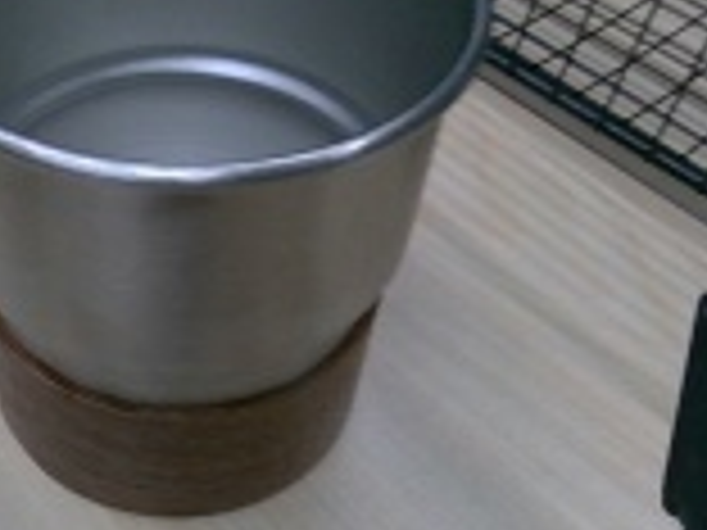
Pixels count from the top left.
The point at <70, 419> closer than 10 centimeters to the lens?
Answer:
no
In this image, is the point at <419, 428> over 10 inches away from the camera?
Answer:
no
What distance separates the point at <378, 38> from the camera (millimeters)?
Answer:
approximately 162 millimeters
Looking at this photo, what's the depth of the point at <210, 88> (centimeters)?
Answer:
approximately 18.0 centimeters
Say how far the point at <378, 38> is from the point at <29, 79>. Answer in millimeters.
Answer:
approximately 60 millimeters
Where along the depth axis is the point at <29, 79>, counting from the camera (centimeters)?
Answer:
approximately 16.4 centimeters
